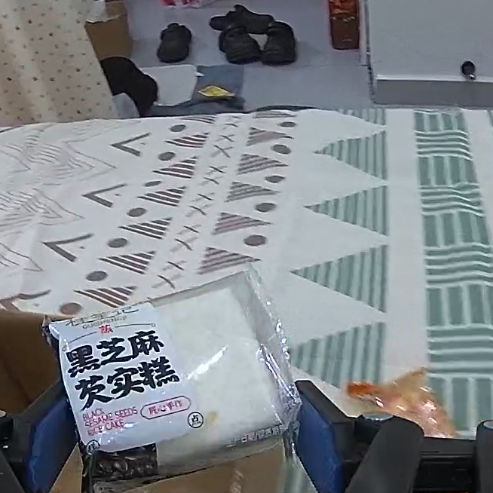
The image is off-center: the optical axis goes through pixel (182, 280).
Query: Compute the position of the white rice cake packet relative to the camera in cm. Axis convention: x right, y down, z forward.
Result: [-0.3, 2.8, 11.8]
